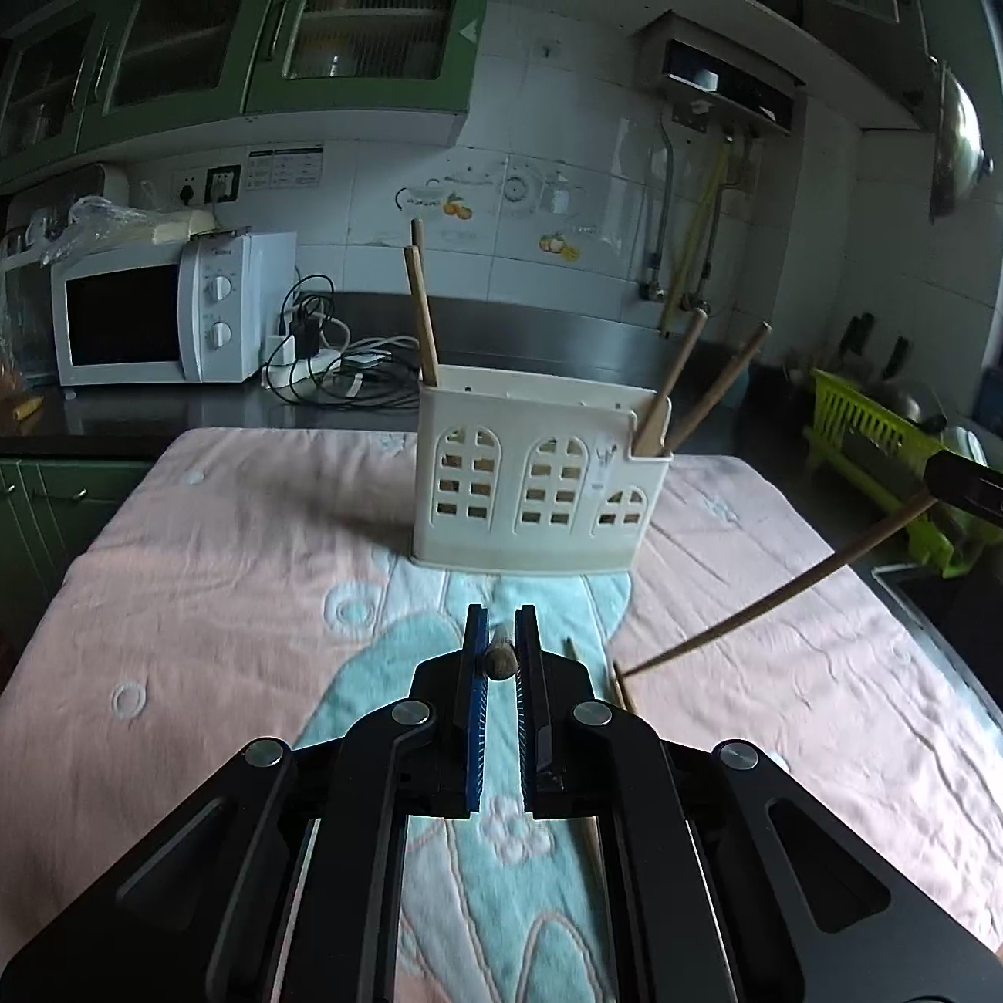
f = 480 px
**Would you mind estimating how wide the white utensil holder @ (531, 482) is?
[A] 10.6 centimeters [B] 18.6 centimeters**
B

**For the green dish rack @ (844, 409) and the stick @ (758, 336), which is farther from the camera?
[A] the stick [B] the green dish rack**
B

